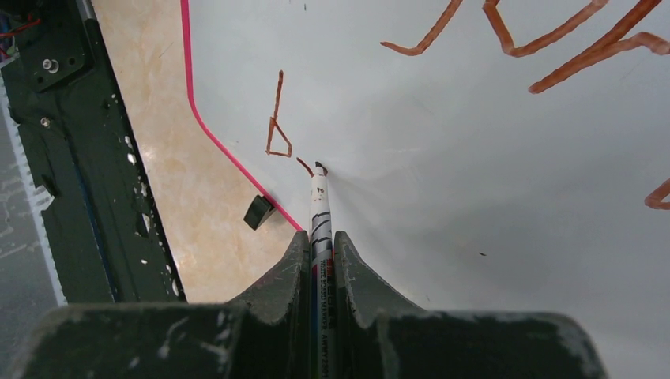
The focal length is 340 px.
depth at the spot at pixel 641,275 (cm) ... 11
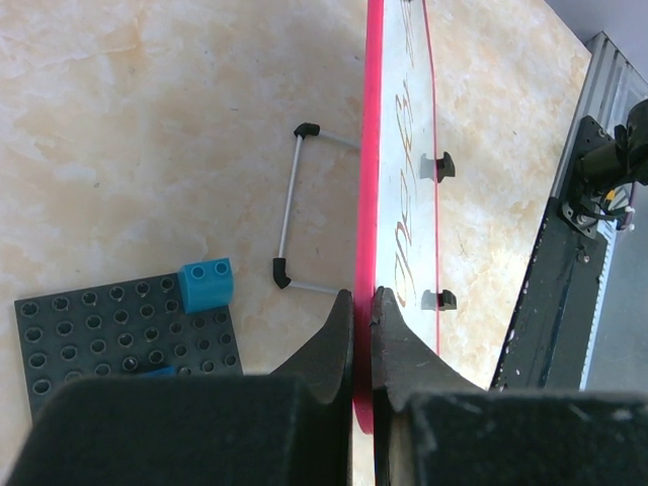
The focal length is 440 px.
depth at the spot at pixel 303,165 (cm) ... 41
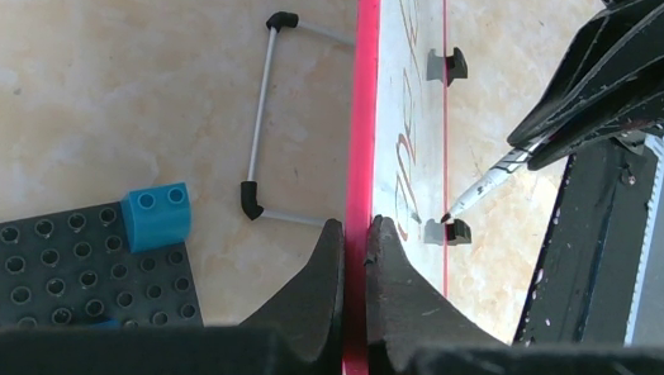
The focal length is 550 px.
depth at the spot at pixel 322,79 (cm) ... 42
